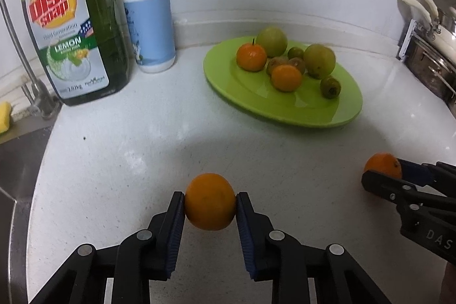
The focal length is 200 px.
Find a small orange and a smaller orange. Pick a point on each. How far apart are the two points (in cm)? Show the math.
Small orange: pixel (209, 195), depth ~ 10.8 cm
Smaller orange: pixel (251, 57), depth ~ 23.9 cm
Gap in the image plane ~ 15.1 cm
Depth gap = 23.9 - 10.8 = 13.1 cm
Straight-line distance = sqrt(gap in the image plane**2 + depth gap**2) = sqrt(15.1**2 + 13.1**2) = 20.0 cm
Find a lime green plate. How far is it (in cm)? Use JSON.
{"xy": [304, 107], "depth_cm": 21.0}
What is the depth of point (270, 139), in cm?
19.0
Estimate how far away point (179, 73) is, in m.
0.268
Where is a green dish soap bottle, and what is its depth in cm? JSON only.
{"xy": [69, 25], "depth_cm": 14.7}
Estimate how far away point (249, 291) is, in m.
0.108
